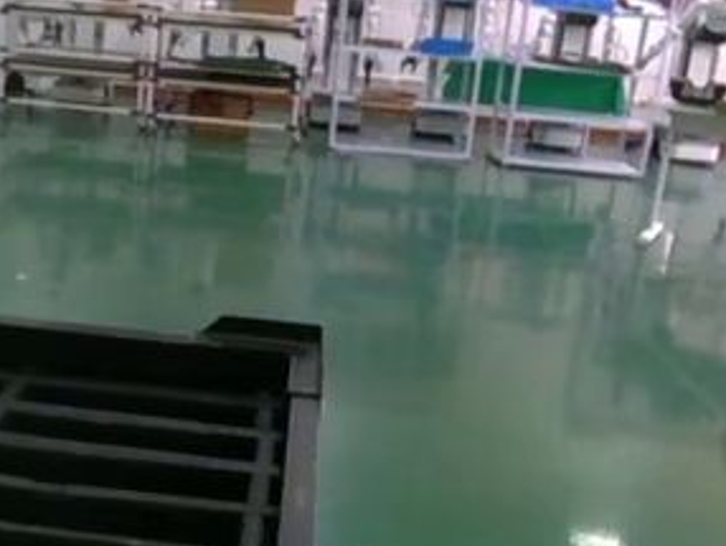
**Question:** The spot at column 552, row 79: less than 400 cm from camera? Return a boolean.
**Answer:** False

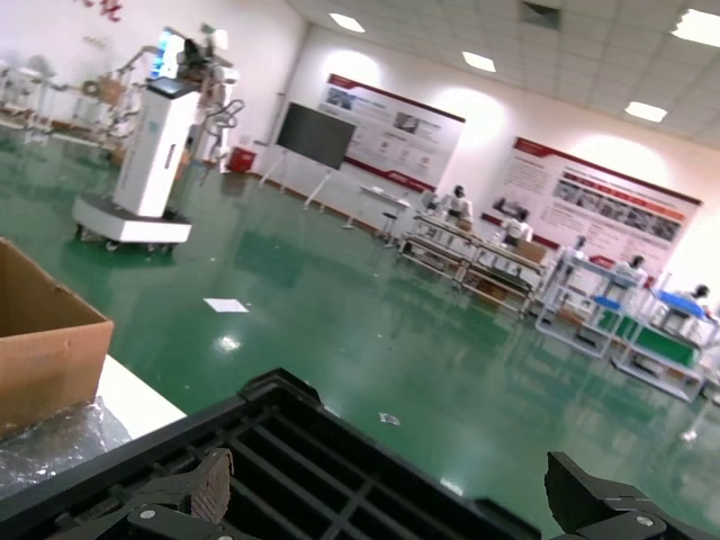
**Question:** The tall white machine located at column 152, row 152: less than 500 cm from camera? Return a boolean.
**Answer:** True

